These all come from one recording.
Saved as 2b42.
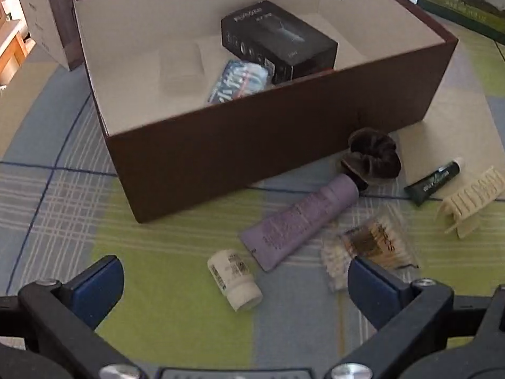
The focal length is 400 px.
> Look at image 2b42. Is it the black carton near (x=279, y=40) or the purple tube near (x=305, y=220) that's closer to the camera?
the purple tube
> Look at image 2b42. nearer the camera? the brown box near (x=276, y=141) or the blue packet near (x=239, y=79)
the brown box
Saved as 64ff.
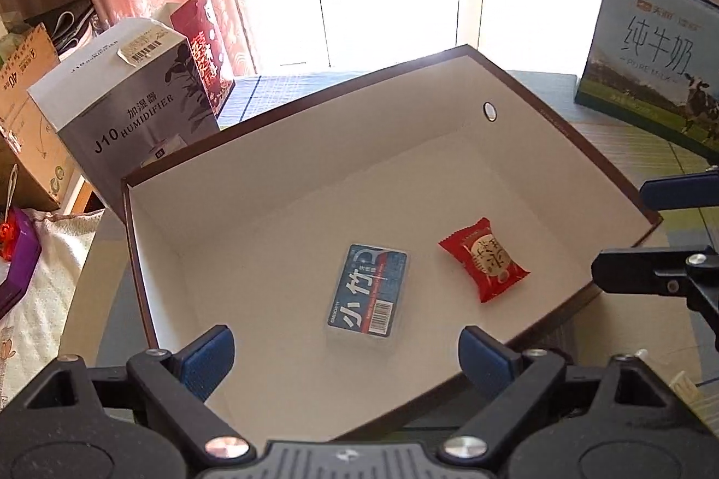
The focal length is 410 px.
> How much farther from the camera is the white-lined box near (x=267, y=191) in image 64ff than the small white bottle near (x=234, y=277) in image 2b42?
8.6 centimetres
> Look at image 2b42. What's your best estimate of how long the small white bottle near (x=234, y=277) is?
5.1 centimetres
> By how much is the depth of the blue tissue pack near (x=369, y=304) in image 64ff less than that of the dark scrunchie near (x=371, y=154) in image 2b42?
5.4 centimetres
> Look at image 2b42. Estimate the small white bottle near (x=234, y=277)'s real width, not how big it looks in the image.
2.6 centimetres
